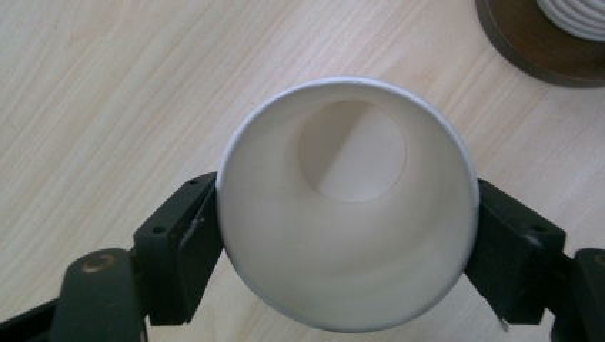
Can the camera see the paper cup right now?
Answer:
Yes
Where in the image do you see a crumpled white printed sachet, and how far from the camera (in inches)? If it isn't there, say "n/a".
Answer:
n/a
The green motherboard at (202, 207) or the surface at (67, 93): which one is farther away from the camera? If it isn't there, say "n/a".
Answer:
n/a
